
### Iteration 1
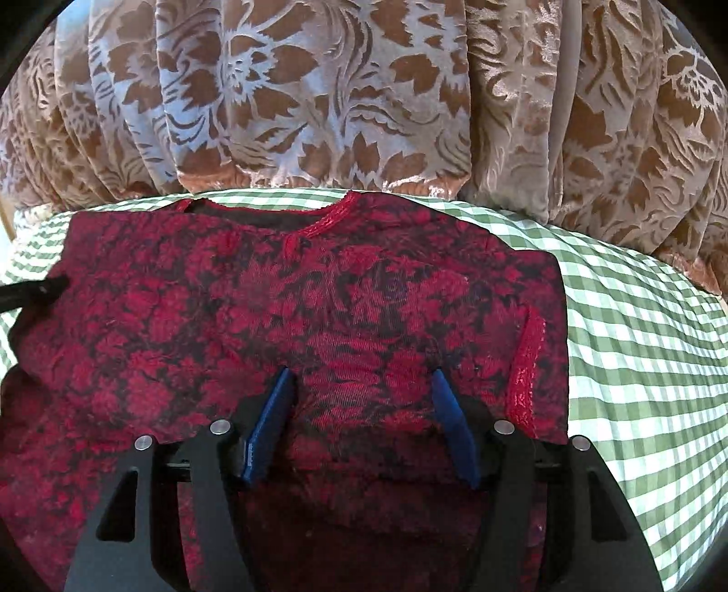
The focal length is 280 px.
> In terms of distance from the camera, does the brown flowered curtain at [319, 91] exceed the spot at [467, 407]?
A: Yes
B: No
A
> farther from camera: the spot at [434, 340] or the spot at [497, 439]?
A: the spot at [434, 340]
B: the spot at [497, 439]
A
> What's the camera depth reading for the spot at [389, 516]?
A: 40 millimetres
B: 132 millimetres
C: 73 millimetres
C
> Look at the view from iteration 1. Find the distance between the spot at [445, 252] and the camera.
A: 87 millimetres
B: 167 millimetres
B

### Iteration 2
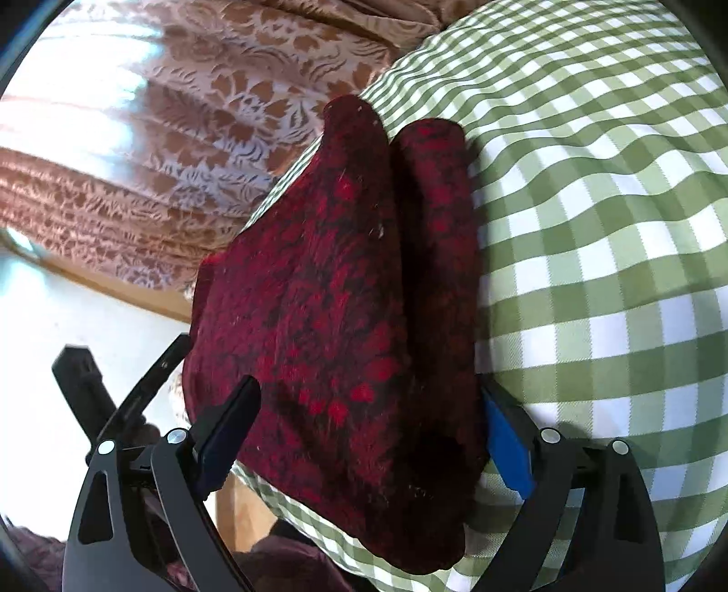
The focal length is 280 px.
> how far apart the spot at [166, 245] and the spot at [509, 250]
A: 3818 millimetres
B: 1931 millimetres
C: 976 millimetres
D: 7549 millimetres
C
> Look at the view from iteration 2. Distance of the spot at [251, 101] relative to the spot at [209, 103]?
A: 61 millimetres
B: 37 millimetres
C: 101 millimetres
C
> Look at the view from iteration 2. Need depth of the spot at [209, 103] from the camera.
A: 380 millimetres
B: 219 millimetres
A
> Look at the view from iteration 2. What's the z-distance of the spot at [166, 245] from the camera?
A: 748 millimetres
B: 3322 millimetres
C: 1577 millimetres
A
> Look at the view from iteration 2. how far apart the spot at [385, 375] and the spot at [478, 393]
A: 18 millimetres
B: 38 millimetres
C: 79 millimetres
B
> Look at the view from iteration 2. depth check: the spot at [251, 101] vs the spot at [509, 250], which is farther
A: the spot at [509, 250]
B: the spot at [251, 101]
B
